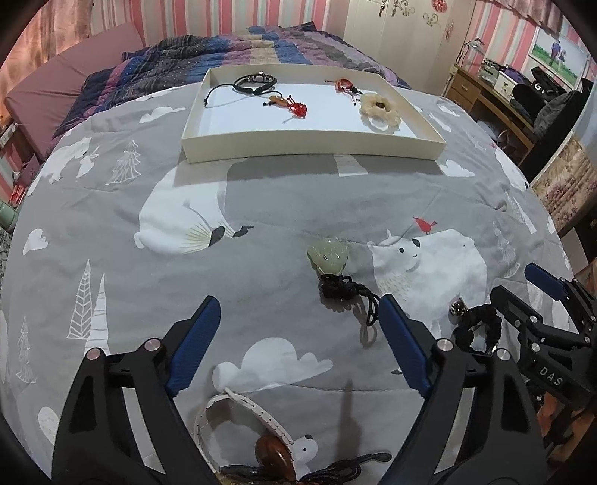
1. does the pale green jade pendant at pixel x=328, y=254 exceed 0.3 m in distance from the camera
No
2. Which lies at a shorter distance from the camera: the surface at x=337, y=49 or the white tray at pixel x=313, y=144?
The white tray at pixel x=313, y=144
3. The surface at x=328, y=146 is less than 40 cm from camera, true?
Yes
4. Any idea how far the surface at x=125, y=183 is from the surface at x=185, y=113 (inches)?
5.7 in
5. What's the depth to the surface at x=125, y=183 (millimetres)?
199 mm
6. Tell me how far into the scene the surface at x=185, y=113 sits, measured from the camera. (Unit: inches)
10.7 in
